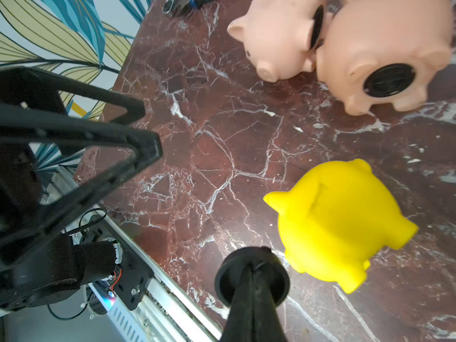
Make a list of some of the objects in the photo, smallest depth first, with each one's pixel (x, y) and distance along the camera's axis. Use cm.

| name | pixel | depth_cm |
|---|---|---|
| yellow piggy bank | [339, 215] | 16.2 |
| pink piggy bank | [372, 52] | 17.3 |
| pink piggy bank | [280, 38] | 22.5 |

